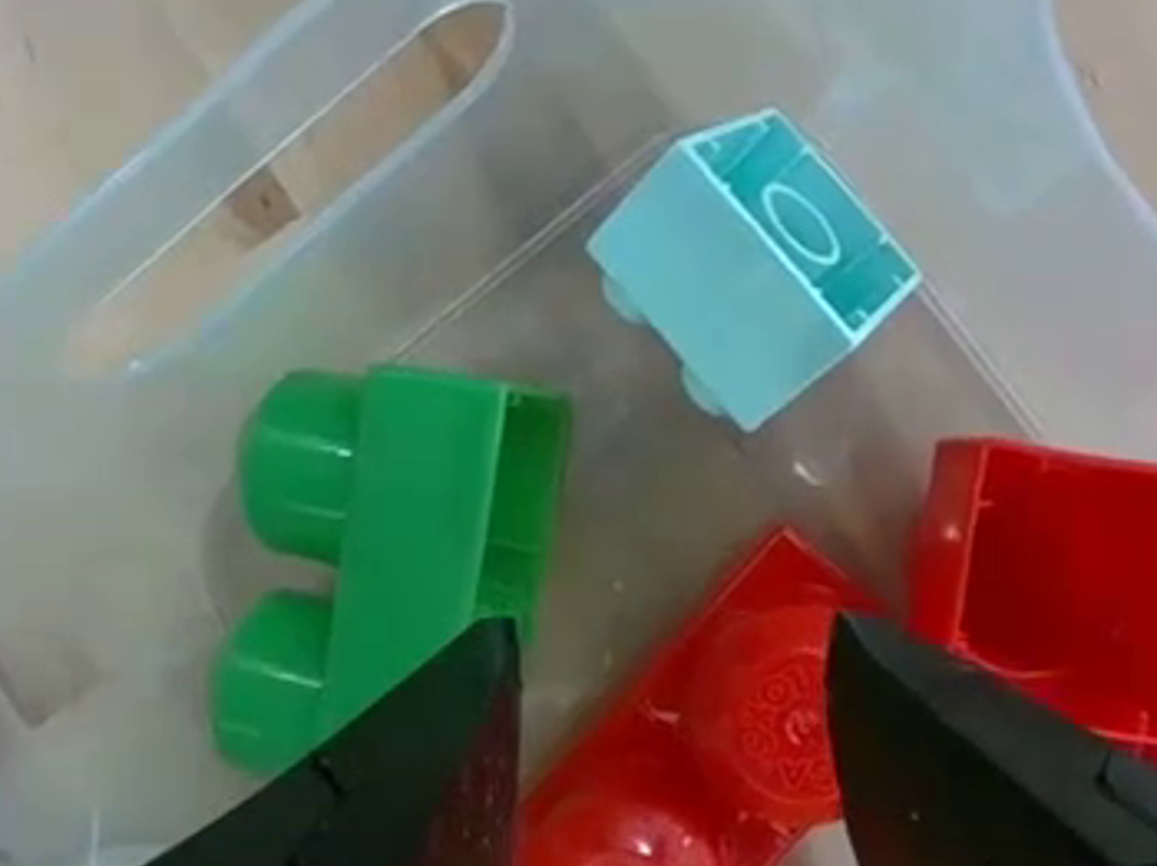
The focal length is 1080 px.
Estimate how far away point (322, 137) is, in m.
0.168
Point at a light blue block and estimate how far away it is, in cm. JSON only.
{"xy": [755, 262], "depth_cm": 12.8}
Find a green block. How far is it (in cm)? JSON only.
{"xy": [381, 550], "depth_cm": 13.7}
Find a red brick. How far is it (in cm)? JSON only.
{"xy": [679, 798], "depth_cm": 13.3}
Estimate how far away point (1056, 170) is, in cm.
16.0
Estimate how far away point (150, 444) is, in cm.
17.4
